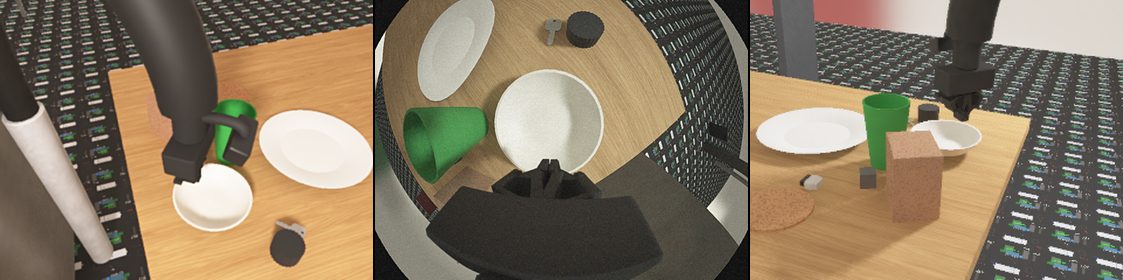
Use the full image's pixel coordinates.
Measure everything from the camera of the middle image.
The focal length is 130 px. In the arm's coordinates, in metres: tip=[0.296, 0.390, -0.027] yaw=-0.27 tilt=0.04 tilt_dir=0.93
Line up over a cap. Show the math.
Cap: pixel (584, 29)
Where the gripper would land: (554, 146)
Error right in the image ≈ 0.033 m
Error up in the image ≈ 0.148 m
Image right, in the arm's axes = (cos(yaw), sin(yaw)) = (cos(-0.27), sin(-0.27)) = (0.964, -0.267)
Image up, in the arm's axes = (-sin(yaw), cos(yaw)) = (0.267, 0.964)
Move = error right * image right + error up * image up = 0.033 * (0.964, -0.267) + 0.148 * (0.267, 0.964) = (0.071, 0.134) m
New position = tip + move = (0.296, 0.390) + (0.071, 0.134) = (0.367, 0.524) m
Distance to move = sqrt(0.071^2 + 0.134^2) = 0.152 m
Already lined up (within 0.02 m)? 0.152 >= 0.02, so no
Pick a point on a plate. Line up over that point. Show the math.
Plate: pixel (458, 51)
Where the gripper would land: (554, 146)
Error right in the image ≈ -0.164 m
Error up in the image ≈ 0.158 m
Image right, in the arm's axes = (cos(yaw), sin(yaw)) = (cos(-0.27), sin(-0.27)) = (0.964, -0.267)
Image up, in the arm's axes = (-sin(yaw), cos(yaw)) = (0.267, 0.964)
Move = error right * image right + error up * image up = -0.164 * (0.964, -0.267) + 0.158 * (0.267, 0.964) = (-0.116, 0.196) m
New position = tip + move = (0.296, 0.390) + (-0.116, 0.196) = (0.180, 0.586) m
Distance to move = sqrt((-0.116)^2 + 0.196^2) = 0.228 m
Already lined up (within 0.02 m)? 0.228 >= 0.02, so no
